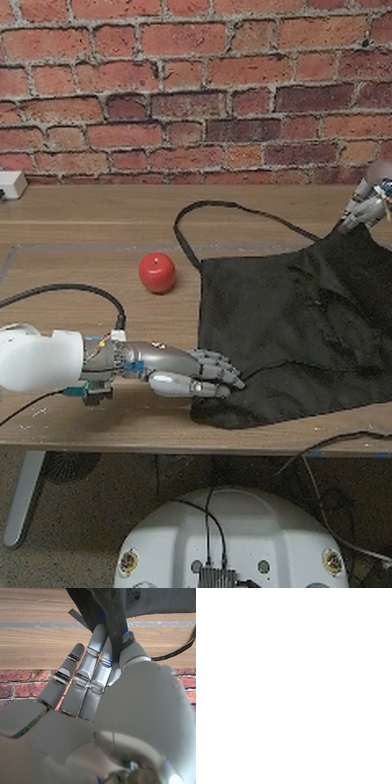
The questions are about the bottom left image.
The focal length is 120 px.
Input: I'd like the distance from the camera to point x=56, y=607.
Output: Estimated at 294 millimeters.
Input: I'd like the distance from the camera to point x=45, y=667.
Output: Estimated at 551 millimeters.
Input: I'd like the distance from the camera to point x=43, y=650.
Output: Estimated at 440 millimeters.
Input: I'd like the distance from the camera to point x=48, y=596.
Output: Estimated at 270 millimeters.
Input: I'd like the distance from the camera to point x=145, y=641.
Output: Estimated at 420 millimeters.
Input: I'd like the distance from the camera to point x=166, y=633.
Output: Estimated at 397 millimeters.
